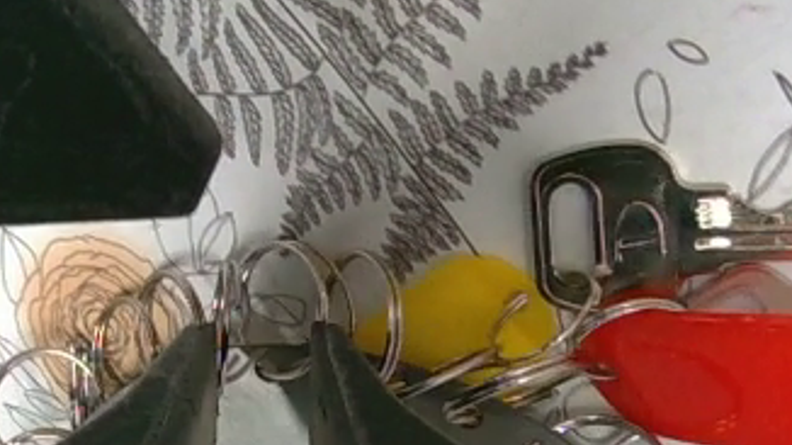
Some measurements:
**Question:** Ranking the objects by how close they appear to the image's bottom edge, closest first, does the yellow tag located at <455, 297> rank above the red key located at <785, 387>?
**Answer:** no

**Question:** Counting pixel rows from the top of the image, which of the yellow tag located at <455, 297> or the red key located at <785, 387> has the higher row index?
**Answer:** the red key

